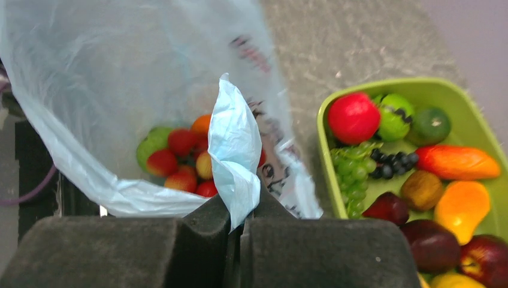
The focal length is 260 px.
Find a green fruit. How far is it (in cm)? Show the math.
Location: (431, 126)
Edge pixels: (424, 145), (437, 108)
Size in pixels = √((437 - 424)² + (145 - 108)²) = 39 px
True size ≈ 6.7 cm
Depth = focal length × true size / size in pixels = 260 × 6.7 / 39 = 44.7 cm
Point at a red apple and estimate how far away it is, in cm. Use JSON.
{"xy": [484, 253], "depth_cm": 36.0}
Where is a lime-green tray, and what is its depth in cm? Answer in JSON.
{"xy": [428, 91], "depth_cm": 44.7}
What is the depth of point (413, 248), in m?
0.358
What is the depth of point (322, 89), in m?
0.499
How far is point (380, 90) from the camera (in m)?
0.427
